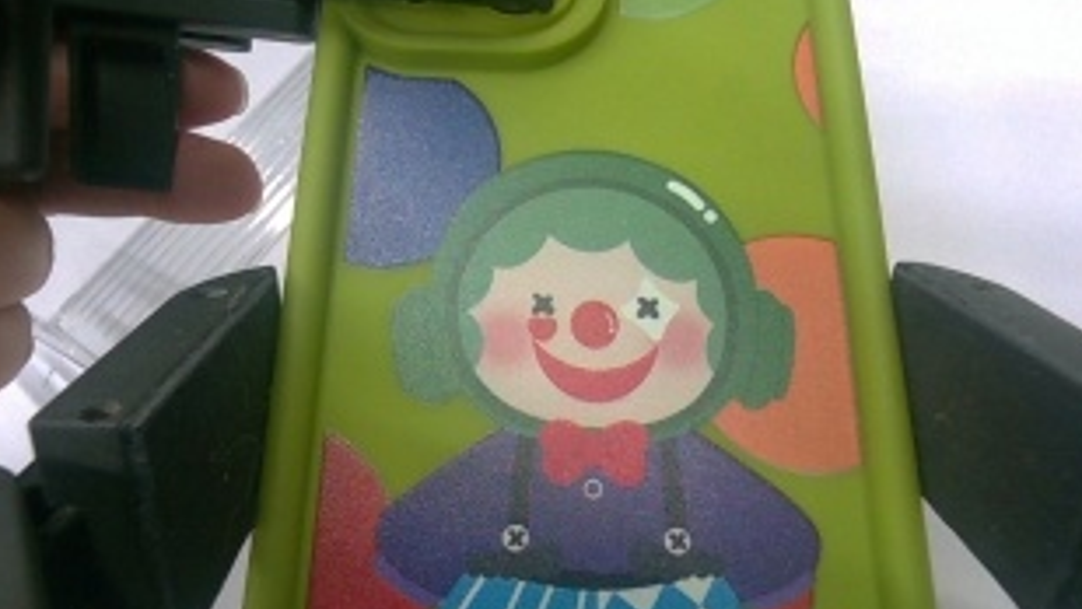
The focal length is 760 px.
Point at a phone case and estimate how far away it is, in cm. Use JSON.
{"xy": [586, 551], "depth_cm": 7.5}
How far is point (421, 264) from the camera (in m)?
0.09
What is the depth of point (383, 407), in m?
0.08
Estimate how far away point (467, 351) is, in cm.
8.3
